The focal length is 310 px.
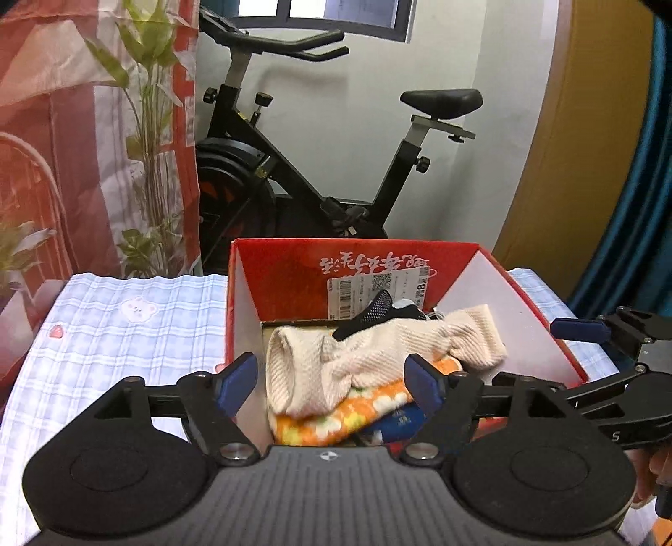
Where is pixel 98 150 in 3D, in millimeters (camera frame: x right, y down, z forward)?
(-408, -230, 396)

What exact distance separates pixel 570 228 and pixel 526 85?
385 millimetres

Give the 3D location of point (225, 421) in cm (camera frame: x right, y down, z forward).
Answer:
(-2.7, 3.4, 6.9)

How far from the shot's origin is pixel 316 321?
1.185ft

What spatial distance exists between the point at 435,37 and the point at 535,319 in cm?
109.7

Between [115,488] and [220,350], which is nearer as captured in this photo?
[115,488]

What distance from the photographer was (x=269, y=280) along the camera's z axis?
314 mm

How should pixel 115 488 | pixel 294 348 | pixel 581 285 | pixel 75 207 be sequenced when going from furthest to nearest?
pixel 581 285 > pixel 75 207 > pixel 294 348 > pixel 115 488

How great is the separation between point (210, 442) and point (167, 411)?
33 millimetres

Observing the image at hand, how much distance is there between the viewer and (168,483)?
44 millimetres

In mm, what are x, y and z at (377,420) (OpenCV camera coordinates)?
(39, 120, 255)

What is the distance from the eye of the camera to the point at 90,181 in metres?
0.399

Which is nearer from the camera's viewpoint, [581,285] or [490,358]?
[490,358]

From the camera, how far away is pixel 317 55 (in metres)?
0.800

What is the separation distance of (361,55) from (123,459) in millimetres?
1193

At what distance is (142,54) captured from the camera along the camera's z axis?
1.337 feet

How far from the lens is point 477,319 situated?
314 millimetres

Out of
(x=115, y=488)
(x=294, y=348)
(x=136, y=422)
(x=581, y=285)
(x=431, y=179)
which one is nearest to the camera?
(x=115, y=488)

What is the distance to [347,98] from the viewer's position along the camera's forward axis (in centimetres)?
99.3

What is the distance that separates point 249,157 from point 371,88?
0.527 metres

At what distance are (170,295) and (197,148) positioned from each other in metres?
0.629

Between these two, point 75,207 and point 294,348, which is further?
point 75,207

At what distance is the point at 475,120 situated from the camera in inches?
35.70
